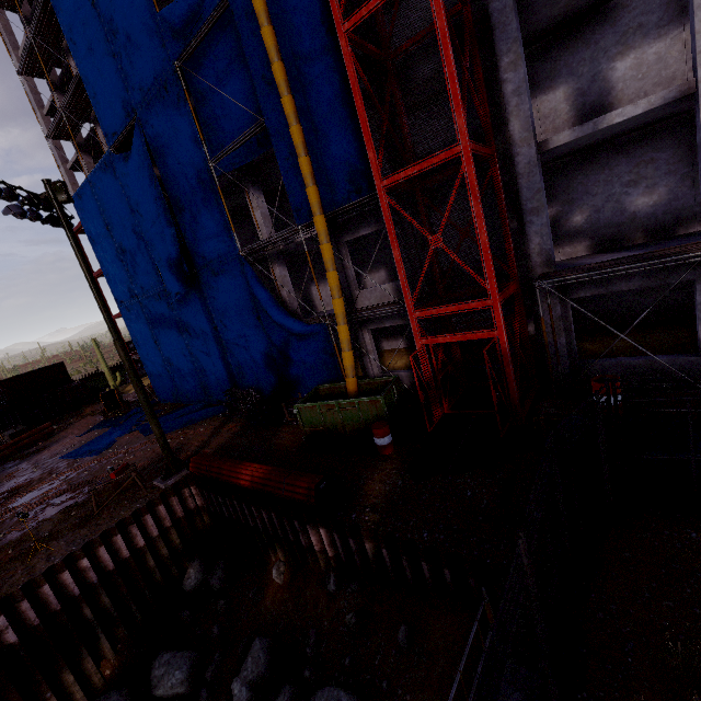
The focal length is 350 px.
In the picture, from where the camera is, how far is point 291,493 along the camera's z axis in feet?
32.1

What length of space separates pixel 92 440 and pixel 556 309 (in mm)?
26885

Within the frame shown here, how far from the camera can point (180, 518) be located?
1339 cm

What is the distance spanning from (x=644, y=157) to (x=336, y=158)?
1048cm

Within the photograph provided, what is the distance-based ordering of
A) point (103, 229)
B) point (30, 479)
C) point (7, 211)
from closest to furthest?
point (7, 211) < point (30, 479) < point (103, 229)

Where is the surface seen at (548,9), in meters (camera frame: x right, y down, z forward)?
(5.96, -10.28, 10.56)

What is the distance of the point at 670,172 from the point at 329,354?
13645 mm

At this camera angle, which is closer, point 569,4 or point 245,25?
point 569,4

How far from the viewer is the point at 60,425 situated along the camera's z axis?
98.7 ft

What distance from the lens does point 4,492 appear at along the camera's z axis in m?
18.3

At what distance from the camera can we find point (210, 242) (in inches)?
688

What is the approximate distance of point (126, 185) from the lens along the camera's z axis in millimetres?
19672

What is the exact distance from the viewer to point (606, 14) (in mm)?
11320

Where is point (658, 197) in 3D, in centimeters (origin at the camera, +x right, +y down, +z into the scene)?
(1062, -526, 1207)

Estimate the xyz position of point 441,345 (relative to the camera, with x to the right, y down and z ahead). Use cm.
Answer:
(318, -17, 1218)

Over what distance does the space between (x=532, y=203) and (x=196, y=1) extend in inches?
566

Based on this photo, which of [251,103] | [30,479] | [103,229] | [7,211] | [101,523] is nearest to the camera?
[7,211]

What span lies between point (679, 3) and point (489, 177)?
7.37 meters

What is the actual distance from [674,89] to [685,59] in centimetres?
412

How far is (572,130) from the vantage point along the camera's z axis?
9.84 meters

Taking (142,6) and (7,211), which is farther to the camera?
(142,6)

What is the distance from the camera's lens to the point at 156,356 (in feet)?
84.2
